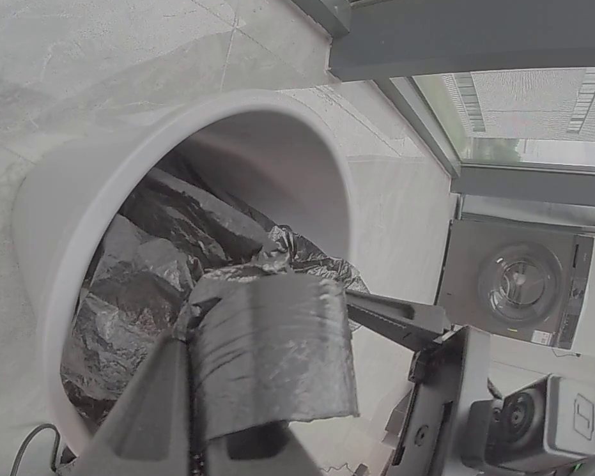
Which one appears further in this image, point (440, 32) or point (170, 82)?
point (440, 32)

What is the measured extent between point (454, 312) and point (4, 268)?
7.297 ft

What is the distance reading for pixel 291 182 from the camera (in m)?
0.254

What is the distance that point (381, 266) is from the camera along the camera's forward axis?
109.8cm

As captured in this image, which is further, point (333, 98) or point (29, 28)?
point (333, 98)

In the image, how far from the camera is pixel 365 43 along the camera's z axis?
58.9cm

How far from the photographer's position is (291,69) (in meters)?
0.540

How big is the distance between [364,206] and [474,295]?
146.7 centimetres

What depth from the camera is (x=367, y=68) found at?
59.8 cm

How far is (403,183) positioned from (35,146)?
3.586 ft

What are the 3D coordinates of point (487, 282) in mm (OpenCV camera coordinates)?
(1107, 285, 1947)

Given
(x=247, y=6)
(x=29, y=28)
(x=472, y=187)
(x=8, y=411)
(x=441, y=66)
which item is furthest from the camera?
(x=472, y=187)

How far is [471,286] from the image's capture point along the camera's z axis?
199.5cm

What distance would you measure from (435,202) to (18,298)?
1.662 m

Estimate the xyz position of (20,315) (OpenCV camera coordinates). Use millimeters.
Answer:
(-273, 97, 268)

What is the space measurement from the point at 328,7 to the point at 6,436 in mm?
817

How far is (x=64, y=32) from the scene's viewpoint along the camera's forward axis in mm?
229

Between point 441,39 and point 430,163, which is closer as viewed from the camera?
point 441,39

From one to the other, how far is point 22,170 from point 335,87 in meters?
0.611

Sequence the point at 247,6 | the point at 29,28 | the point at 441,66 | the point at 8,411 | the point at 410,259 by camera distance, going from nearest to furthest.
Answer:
the point at 29,28 < the point at 8,411 < the point at 247,6 < the point at 441,66 < the point at 410,259

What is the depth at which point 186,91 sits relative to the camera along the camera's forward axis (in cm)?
37.4

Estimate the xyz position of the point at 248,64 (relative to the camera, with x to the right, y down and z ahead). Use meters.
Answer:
(-0.063, -0.258, 0.454)

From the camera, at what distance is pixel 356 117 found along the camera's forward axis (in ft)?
2.546
